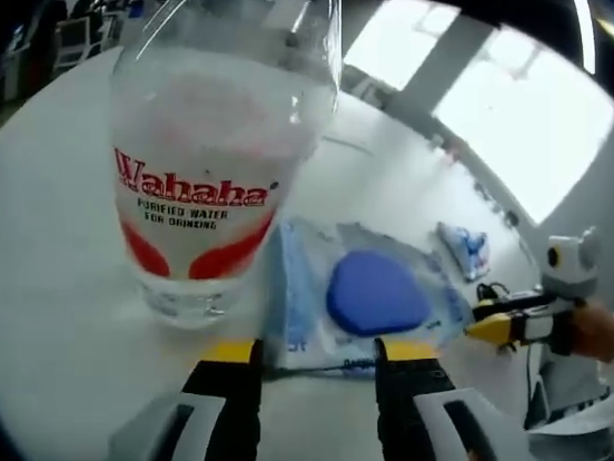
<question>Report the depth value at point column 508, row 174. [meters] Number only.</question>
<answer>1.62</answer>
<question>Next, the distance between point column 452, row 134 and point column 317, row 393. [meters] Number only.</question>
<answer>2.78</answer>
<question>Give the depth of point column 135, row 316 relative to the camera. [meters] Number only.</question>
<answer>0.10</answer>
